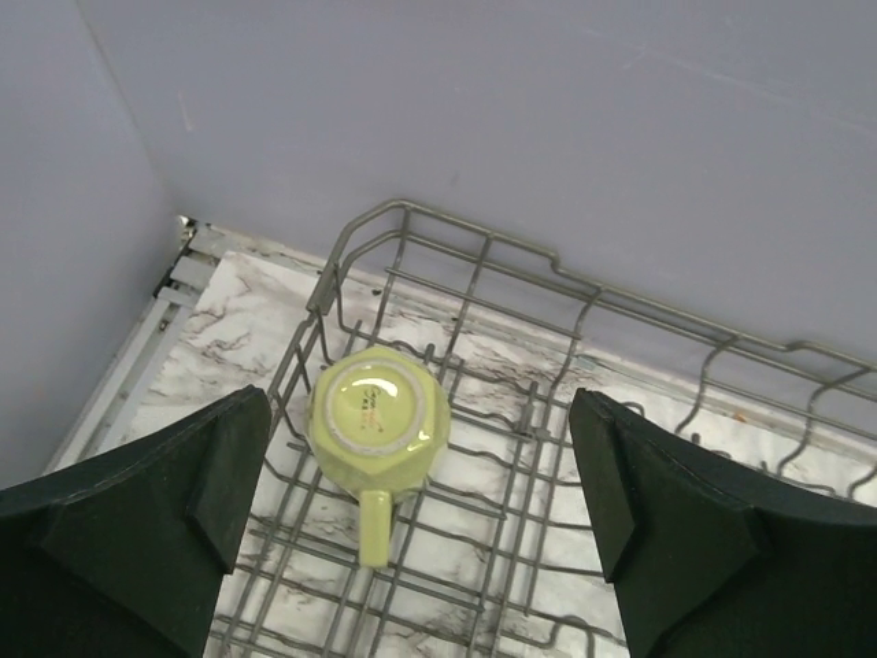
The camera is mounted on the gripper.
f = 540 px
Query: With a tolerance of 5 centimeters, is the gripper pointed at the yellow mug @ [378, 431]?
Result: nope
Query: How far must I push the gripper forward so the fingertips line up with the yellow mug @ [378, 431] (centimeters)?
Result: 4.8 centimeters or so.
